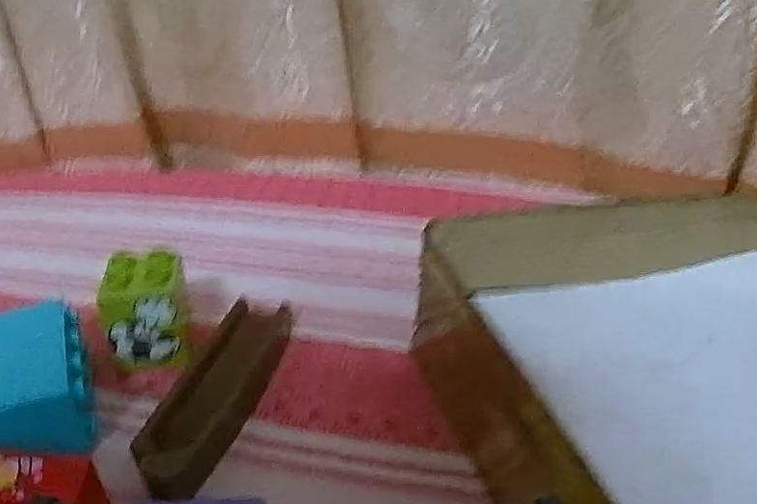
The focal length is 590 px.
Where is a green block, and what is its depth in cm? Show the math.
Position in the image: (144, 315)
Edge pixels: (136, 255), (149, 367)
Apparent size = sqrt((149 - 136)**2 + (367 - 255)**2) = 113 px
True size ~ 4.5 cm
Depth = focal length * true size / apparent size = 590 * 4.5 / 113 = 23.5 cm
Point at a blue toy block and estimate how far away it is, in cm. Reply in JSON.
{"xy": [33, 393], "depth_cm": 18.1}
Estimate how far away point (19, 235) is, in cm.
35.0
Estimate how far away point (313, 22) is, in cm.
32.6
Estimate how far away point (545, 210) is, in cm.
22.7
